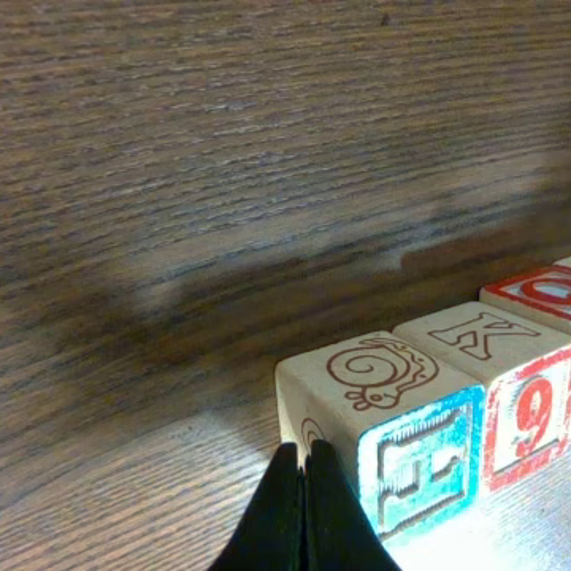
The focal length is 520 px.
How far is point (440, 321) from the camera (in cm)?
12.6
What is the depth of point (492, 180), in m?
0.129
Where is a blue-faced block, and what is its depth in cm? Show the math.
Position in the image: (373, 397)
Edges: (320, 349), (472, 504)
Size in the image = √((472 - 320)² + (504 - 349)²) = 217 px
Real size ≈ 4.4 cm
Distance from the camera = focal length · real size / size in the image = 520 · 4.4 / 217 = 10.5 cm
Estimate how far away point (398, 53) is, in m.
0.106
